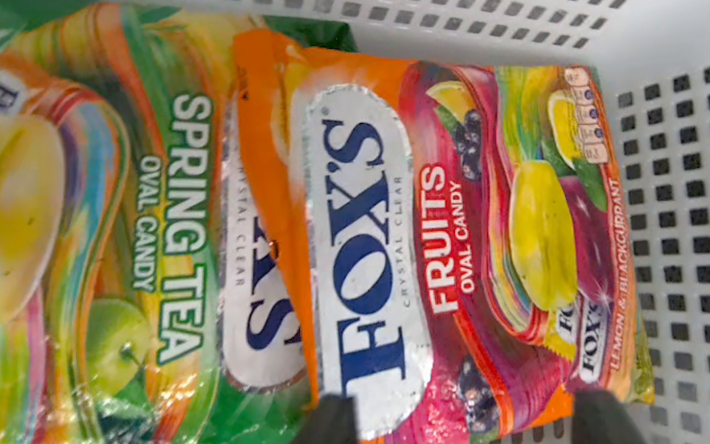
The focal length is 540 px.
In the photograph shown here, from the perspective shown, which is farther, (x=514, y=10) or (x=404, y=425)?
(x=514, y=10)

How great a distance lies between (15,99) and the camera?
0.163 m

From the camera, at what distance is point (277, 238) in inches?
6.81

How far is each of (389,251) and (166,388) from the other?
0.071m

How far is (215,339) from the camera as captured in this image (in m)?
0.178

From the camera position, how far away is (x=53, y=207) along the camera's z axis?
0.163 metres

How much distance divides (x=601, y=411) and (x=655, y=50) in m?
0.186

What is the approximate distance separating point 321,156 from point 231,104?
0.033 metres

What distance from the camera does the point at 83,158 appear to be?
0.542ft

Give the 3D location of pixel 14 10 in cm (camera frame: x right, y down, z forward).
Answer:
(-9.4, -5.7, 16.5)

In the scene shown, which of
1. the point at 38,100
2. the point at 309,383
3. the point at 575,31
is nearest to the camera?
the point at 38,100

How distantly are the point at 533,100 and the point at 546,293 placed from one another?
72mm

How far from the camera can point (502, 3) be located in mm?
197

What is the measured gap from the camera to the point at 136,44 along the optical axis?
172 millimetres

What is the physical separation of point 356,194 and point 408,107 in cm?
3.6

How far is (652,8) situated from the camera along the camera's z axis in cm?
19.9

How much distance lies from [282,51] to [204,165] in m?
0.042

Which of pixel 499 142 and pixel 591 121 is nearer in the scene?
pixel 499 142

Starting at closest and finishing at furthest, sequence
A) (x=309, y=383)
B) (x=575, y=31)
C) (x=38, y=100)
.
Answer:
1. (x=38, y=100)
2. (x=309, y=383)
3. (x=575, y=31)

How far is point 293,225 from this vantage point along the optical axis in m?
0.171

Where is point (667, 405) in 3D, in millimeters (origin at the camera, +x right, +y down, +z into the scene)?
(129, 71, 217)

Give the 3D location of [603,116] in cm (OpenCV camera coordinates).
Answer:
(11.2, -4.4, 22.3)

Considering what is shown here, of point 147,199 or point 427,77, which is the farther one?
point 427,77
